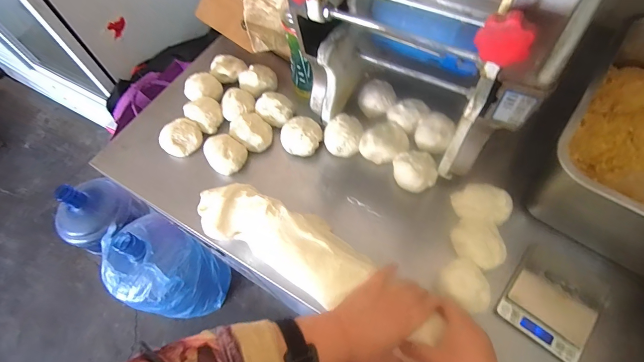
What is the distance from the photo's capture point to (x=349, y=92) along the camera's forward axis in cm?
61.6

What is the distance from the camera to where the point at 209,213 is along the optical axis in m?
0.528

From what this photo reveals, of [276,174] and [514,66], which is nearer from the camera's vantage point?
[514,66]

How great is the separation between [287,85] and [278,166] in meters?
0.225

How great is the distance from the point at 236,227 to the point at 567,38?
465 millimetres

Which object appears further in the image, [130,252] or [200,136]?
[130,252]

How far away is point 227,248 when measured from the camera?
566 millimetres

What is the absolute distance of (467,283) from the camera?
0.448 m

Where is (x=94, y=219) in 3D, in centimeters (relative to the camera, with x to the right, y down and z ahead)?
(-72.7, 12.2, 108.0)

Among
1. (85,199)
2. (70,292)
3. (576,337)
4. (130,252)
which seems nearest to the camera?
(576,337)

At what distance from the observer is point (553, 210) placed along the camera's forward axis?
498mm

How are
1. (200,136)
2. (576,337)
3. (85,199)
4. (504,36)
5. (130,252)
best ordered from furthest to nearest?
(85,199)
(130,252)
(200,136)
(576,337)
(504,36)

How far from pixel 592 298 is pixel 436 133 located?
31.2 cm

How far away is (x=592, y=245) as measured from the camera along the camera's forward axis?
1.592 feet

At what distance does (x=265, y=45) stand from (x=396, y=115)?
27.1 centimetres

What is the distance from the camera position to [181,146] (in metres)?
0.610

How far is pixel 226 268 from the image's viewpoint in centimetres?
124.4

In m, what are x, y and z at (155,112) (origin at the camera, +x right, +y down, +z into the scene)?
(-0.334, -0.137, 0.678)

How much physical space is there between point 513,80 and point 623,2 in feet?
2.127

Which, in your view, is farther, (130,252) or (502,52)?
(130,252)

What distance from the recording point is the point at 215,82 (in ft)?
2.172

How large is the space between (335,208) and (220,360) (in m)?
0.585

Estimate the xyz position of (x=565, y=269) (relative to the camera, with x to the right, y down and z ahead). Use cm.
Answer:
(34.0, 12.4, 47.3)
